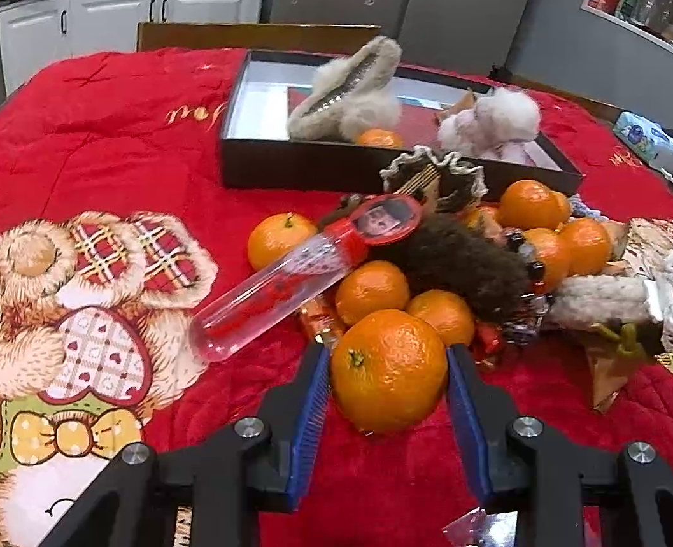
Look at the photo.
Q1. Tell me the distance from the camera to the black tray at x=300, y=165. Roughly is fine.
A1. around 259 millimeters

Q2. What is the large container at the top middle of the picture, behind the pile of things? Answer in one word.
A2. Box

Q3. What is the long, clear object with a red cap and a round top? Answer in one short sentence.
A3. It is a clear plastic tube with a red cap that has a face pictured on it.

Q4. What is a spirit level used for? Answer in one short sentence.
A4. A spirit level is used to check whether a surface is perfectly horizontal or vertical.

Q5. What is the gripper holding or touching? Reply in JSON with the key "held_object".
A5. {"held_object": "orange mandarin"}

